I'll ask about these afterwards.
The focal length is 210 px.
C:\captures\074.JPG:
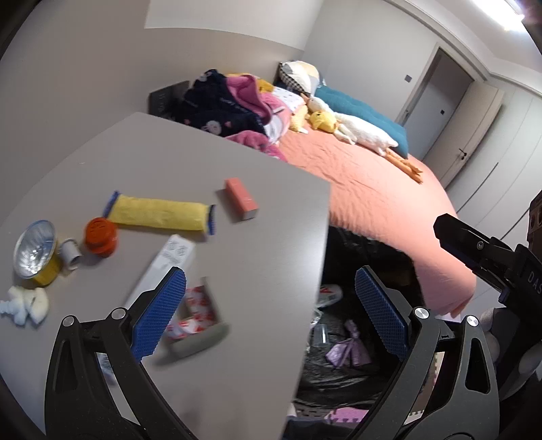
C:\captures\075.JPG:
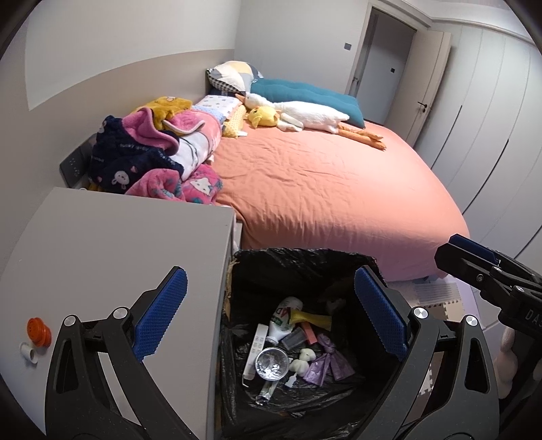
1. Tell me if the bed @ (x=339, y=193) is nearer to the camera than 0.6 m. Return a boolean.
false
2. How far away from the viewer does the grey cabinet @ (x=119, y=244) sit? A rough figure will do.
0.26 m
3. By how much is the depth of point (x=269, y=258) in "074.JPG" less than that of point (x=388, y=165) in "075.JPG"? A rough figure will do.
0.95 m
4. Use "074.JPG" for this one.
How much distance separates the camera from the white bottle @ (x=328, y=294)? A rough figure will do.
0.53 m
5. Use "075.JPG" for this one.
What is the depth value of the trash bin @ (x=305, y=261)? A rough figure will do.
0.43 m
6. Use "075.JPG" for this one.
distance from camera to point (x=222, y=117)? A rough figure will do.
1.09 m
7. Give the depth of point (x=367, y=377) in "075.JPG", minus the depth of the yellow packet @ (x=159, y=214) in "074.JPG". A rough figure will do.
0.14 m
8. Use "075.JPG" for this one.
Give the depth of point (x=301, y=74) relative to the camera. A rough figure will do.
2.22 m
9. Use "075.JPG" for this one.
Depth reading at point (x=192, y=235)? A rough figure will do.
0.30 m
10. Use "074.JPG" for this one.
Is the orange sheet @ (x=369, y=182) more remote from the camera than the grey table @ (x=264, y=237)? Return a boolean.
true
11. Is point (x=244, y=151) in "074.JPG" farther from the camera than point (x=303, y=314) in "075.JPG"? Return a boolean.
false
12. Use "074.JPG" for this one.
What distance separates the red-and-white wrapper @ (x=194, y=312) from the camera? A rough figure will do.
0.17 m
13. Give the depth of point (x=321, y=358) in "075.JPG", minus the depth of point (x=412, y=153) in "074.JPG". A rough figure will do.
-3.02 m
